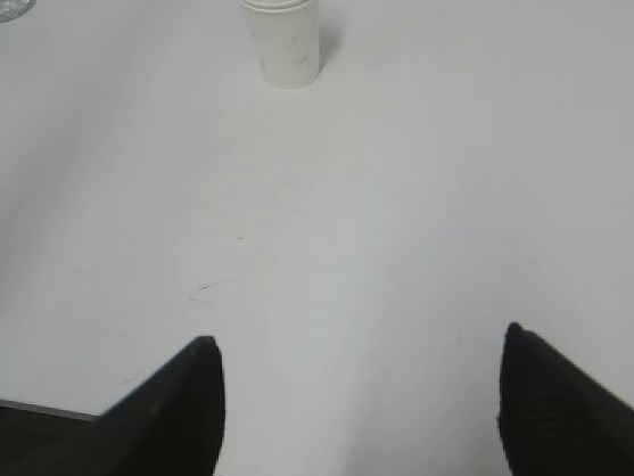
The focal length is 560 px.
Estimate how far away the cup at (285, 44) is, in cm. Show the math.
Physical size ≈ 5.7 cm
Endpoints: (253, 44), (320, 44)
Size in the image = 320 − 253 = 67 px
Distance from the camera = focal length × physical size / size in the image = 560 × 5.7 / 67 = 47.6 cm
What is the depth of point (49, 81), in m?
0.51
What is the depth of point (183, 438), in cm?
9.5
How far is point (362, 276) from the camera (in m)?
0.39
